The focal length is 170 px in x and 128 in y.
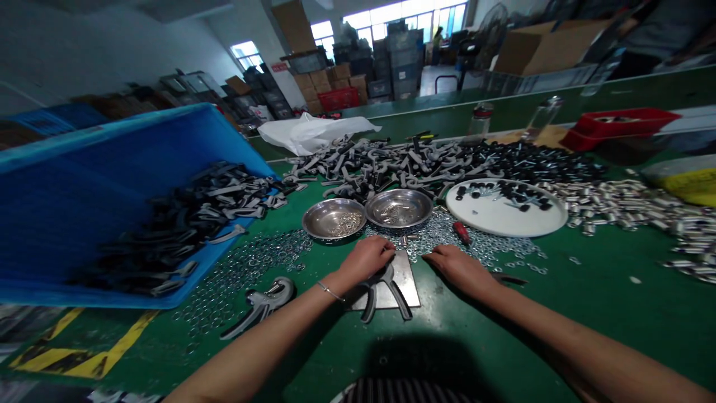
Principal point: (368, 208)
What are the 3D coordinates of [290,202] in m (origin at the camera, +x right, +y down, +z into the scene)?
(-0.306, -0.030, 0.682)

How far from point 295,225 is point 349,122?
0.784 m

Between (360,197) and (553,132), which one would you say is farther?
(553,132)

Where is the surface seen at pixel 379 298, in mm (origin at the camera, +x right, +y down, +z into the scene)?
(23, 250, 360)

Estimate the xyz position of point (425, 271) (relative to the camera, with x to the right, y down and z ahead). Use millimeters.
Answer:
(129, 192, 395)

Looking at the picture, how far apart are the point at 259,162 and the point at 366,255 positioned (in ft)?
2.152

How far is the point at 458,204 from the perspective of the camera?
0.521 metres

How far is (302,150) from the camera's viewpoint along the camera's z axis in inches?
33.37

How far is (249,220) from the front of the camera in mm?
633

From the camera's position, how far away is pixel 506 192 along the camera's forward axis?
0.526 meters

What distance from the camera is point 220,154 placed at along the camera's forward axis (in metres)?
0.625

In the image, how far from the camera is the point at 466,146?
765mm

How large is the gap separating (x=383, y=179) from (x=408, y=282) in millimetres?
461

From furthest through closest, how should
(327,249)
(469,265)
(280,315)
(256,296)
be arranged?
(327,249), (256,296), (469,265), (280,315)

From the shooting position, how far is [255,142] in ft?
4.471

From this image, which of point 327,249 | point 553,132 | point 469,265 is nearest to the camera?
point 469,265

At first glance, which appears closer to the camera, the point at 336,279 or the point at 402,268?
the point at 336,279

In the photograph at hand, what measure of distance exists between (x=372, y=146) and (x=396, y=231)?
1.829 ft

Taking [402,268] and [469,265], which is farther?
[402,268]

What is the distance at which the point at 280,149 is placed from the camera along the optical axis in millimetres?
1169

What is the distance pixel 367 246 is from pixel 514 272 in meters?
0.319

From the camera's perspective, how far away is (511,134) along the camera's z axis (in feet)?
2.553

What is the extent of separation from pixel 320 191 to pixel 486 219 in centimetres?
59.3
